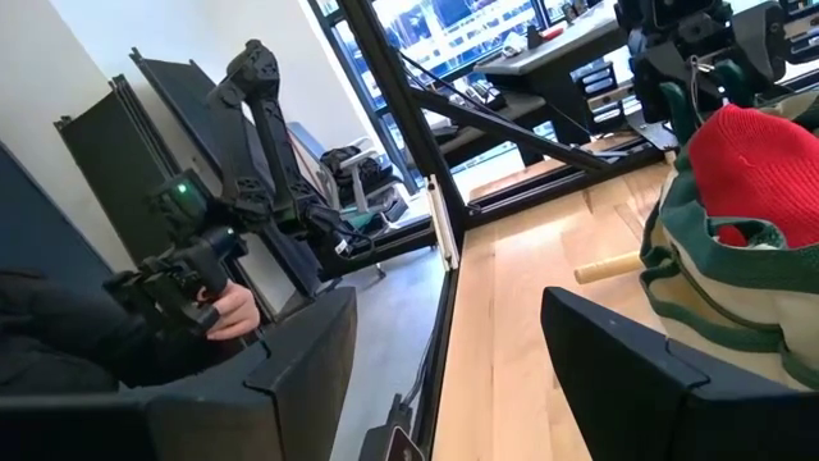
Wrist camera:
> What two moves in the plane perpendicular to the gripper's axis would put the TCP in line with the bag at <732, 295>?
Move 4.9 in right and 1.3 in down.
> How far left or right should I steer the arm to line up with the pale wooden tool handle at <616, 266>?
Maybe 7.2 in right.
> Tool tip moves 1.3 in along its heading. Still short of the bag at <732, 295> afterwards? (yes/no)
yes
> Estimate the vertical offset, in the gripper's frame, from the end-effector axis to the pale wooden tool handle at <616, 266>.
It's 4.7 in down.
